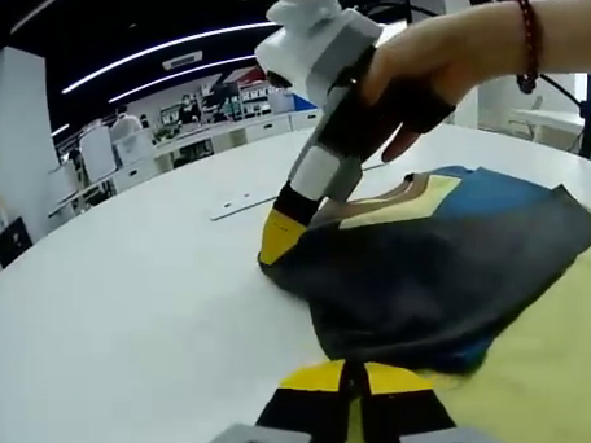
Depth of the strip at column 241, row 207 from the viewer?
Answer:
37 cm
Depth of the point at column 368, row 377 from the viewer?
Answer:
9 cm
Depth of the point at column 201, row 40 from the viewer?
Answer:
420 cm
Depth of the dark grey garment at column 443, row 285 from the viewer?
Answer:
15 cm
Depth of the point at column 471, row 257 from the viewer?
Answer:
16 cm
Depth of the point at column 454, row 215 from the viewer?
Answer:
22 cm
